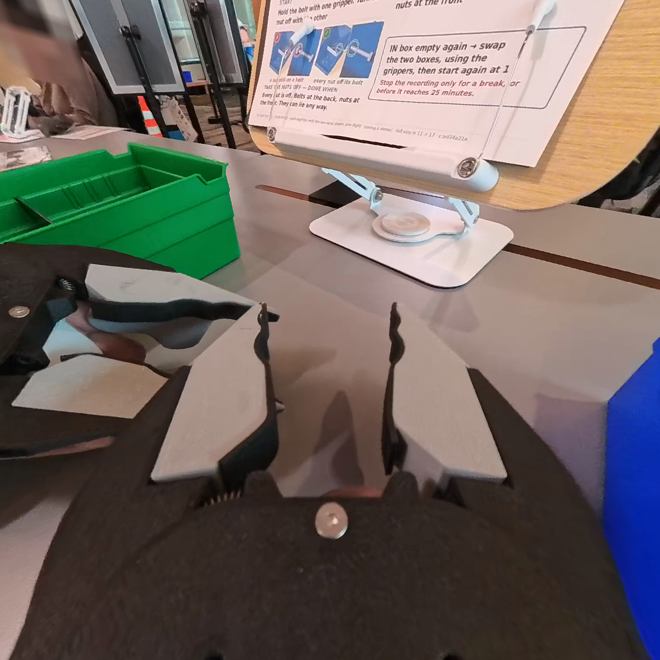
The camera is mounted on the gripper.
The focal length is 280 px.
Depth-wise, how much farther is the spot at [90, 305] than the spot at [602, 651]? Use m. 0.108 meters
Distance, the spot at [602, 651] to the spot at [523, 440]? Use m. 0.036 meters
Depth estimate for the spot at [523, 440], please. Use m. 0.068 meters
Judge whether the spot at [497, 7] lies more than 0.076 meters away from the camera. yes
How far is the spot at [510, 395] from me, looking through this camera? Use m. 0.194 meters
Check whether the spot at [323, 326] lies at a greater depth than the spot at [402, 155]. yes
